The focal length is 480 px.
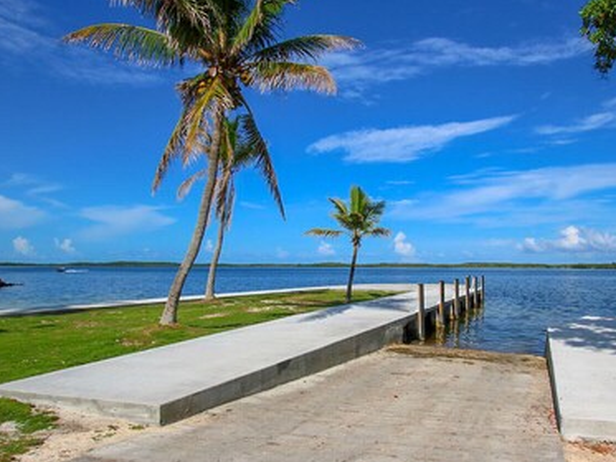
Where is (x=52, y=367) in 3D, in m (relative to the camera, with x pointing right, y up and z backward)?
(-4.11, -2.28, -8.48)

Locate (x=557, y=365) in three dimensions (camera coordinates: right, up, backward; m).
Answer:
(4.10, -2.22, -7.21)

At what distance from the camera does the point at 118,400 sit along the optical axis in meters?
6.02

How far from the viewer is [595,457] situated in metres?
4.33

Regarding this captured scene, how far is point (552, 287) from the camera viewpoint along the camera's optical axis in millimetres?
47791

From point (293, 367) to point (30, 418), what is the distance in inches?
142

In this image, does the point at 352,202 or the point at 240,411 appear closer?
the point at 240,411

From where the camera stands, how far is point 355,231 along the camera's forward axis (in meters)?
25.1

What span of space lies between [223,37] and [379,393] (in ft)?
30.0

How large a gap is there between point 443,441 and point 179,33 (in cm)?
1101

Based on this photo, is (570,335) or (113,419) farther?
(570,335)

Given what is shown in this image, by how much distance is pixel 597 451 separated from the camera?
14.7 ft

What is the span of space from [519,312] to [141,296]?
27247 millimetres

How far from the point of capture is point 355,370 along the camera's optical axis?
909cm

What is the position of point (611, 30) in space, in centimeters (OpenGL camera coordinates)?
(411, 270, -607)

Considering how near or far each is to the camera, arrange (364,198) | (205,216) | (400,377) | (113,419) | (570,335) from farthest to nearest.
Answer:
(364,198)
(205,216)
(570,335)
(400,377)
(113,419)

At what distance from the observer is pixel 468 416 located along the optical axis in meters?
5.95

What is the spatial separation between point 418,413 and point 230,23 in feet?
34.1

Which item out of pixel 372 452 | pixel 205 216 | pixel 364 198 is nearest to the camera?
pixel 372 452

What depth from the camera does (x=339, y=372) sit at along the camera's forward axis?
8.90 m

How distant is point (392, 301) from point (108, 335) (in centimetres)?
1158

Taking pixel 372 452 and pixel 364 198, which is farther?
pixel 364 198

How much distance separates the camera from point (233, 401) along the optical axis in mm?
6773
